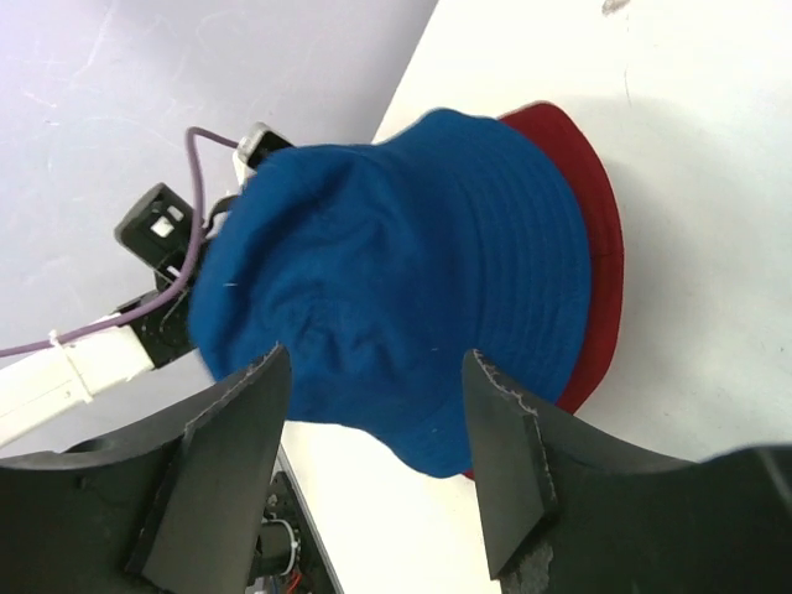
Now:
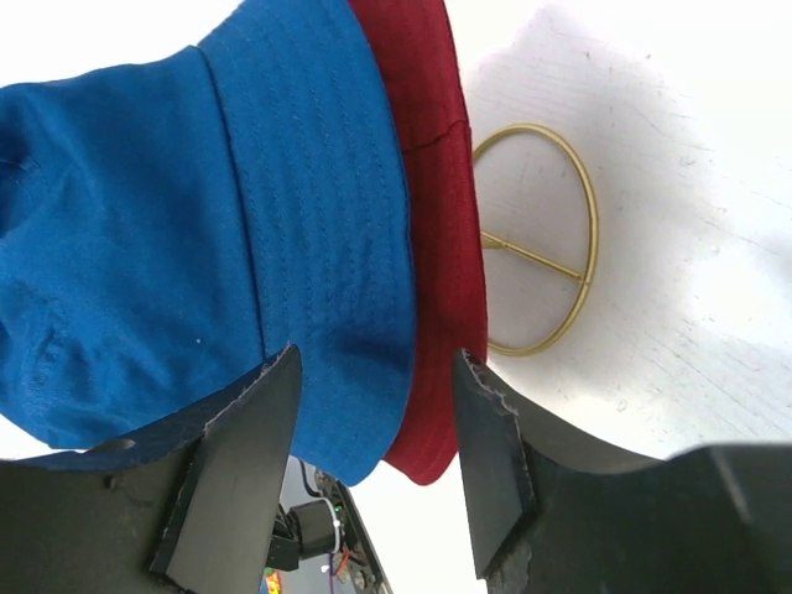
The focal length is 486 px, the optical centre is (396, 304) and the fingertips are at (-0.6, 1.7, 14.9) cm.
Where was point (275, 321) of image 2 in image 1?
[488, 346]
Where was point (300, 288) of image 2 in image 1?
[510, 328]
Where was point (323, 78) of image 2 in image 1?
[542, 205]
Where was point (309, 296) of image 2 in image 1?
[515, 334]
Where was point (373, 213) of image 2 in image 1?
[565, 290]
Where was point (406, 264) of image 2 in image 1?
[582, 323]
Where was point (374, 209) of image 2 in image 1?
[570, 290]
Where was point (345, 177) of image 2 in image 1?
[551, 266]
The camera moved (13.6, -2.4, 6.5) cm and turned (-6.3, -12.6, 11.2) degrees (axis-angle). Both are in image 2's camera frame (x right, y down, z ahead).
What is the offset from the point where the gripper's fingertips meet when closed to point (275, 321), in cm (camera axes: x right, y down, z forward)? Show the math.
Same point in image 1: (488, 346)
Lens distortion: small
With the camera's turn undone = (488, 346) rotated by (6.3, 12.6, -11.2) degrees = (606, 263)
Shift in x = 606 - 275 = 331 px
Pixels from centre = 606 - 396 = 210 px
Depth = (focal length * move right - pixels from centre * move ahead) / shift = (486 * 13.6 - 210 * 6.5) / 331 = (6609.6 - 1365) / 331 = 5244.6 / 331 = 15.8 cm
Right of the camera = (x - centre x) * depth / focal length = (275 - 396) * 15.8 / 486 = -3.9 cm
Down from the camera = (y - centre y) * depth / focal length = (321 - 304) * 15.8 / 486 = 0.6 cm
From the fingertips = (right, down, depth) - fingertips = (-3.9, 0.6, 15.8) - (-0.6, 1.7, 14.9) = (-3.3, -1.1, 0.9) cm
Between the fingers? maybe
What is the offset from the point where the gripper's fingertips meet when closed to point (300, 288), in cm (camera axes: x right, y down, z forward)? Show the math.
Same point in image 1: (510, 328)
Lens distortion: small
With the camera's turn undone = (510, 328) rotated by (6.3, 12.6, -11.2) degrees = (628, 239)
Shift in x = 628 - 300 = 328 px
Pixels from centre = 628 - 396 = 232 px
Depth = (focal length * move right - pixels from centre * move ahead) / shift = (486 * 13.6 - 232 * 6.5) / 328 = (6609.6 - 1508) / 328 = 5101.6 / 328 = 15.6 cm
Right of the camera = (x - centre x) * depth / focal length = (300 - 396) * 15.6 / 486 = -3.1 cm
Down from the camera = (y - centre y) * depth / focal length = (288 - 304) * 15.6 / 486 = -0.5 cm
From the fingertips = (right, down, depth) - fingertips = (-3.1, -0.5, 15.6) - (-0.6, 1.7, 14.9) = (-2.5, -2.2, 0.7) cm
Between the fingers? no
